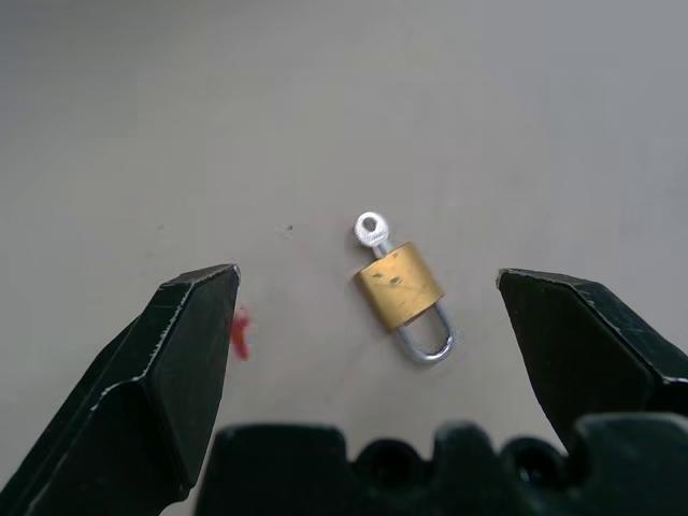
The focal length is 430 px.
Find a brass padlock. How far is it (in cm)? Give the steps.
Pixel: (400, 285)
Endpoints: (357, 218), (444, 358)
Apparent span = √((444 − 357)² + (358 − 218)²) = 165 px
Real span ≈ 5.7 cm
Depth = focal length × real span / apparent span = 430 × 5.7 / 165 = 14.9 cm
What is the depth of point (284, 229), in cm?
14.6
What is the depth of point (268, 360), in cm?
13.1
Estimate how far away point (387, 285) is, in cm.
14.3
